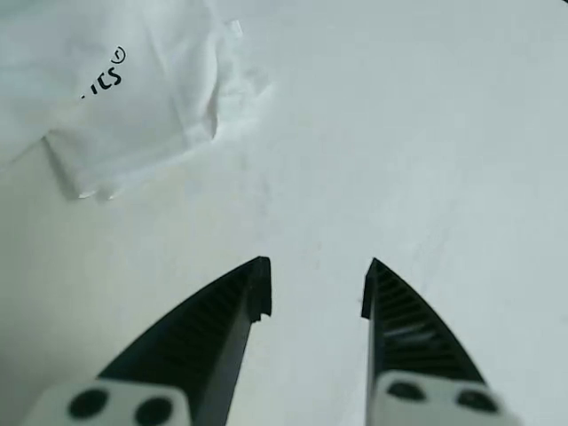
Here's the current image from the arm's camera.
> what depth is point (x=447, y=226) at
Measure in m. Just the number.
0.32
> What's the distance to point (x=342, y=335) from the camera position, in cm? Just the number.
29
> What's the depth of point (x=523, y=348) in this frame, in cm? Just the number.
31
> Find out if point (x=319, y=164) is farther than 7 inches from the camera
Yes
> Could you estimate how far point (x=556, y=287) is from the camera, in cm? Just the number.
33
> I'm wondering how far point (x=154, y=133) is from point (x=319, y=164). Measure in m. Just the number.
0.12
